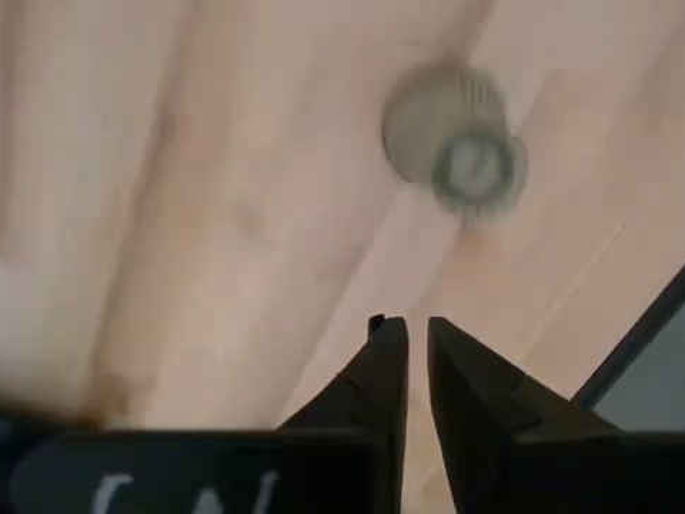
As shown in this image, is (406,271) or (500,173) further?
(406,271)

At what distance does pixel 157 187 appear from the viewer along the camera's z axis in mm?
279

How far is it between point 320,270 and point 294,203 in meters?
0.047

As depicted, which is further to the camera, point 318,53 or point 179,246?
point 179,246

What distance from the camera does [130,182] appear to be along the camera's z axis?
0.912 ft

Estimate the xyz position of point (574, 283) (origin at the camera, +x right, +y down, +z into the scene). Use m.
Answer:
(0.157, 0.018, 0.300)

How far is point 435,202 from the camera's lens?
27.8 cm

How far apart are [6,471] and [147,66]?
304 millimetres

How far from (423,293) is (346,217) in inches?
2.91

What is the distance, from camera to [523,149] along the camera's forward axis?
0.263m

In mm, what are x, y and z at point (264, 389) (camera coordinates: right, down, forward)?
(-57, 97, 344)

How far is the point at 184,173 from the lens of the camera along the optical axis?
0.902ft

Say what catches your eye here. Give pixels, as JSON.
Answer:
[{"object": "olive glass cup", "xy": [457, 140]}]

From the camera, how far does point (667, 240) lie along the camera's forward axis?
286 millimetres

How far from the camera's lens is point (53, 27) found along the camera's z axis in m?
0.244

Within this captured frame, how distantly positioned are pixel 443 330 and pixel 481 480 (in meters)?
0.034

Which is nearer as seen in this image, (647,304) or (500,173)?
(500,173)

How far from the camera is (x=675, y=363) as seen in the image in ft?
1.072
